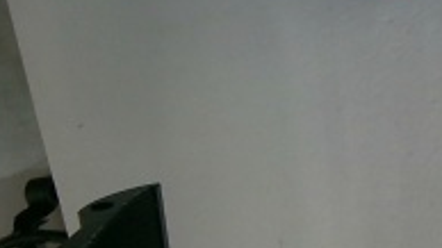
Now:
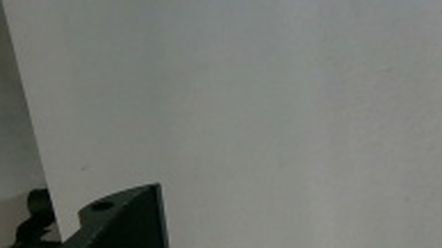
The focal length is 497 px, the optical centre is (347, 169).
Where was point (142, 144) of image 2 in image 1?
[141, 102]
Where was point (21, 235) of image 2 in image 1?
[19, 224]
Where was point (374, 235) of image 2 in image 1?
[378, 192]
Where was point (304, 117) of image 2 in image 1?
[305, 72]
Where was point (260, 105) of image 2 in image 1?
[260, 60]
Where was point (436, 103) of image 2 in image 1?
[438, 56]
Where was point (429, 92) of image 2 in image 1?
[431, 44]
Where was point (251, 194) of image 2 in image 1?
[252, 152]
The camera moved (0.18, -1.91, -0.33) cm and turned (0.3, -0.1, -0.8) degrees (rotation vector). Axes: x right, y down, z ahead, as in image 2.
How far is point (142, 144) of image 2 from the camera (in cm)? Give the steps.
In image 1: (141, 102)
Lens distortion: small
With the camera's turn undone = (141, 102) rotated by (-0.3, 0.1, 0.8) degrees = (143, 102)
Parallax in y = 102 − 144 = -42 px
Pixels from centre = 102 − 169 = -67 px
Depth = (focal length × move down − pixels from centre × move ahead) / parallax = (497 × (-1.91) − (-67) × (-0.33)) / (-42) = (-949.27 − 22.11) / (-42) = -971.38 / (-42) = 23.1 cm
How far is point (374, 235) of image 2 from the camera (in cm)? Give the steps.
In image 1: (378, 192)
Lens distortion: small
With the camera's turn undone = (378, 192) rotated by (-0.3, 0.1, 0.8) degrees = (379, 195)
Parallax in y = 195 − 235 = -40 px
Pixels from centre = 195 − 169 = 26 px
Depth = (focal length × move down − pixels from centre × move ahead) / parallax = (497 × (-1.91) − 26 × (-0.33)) / (-40) = (-949.27 − (-8.58)) / (-40) = -940.69 / (-40) = 23.5 cm
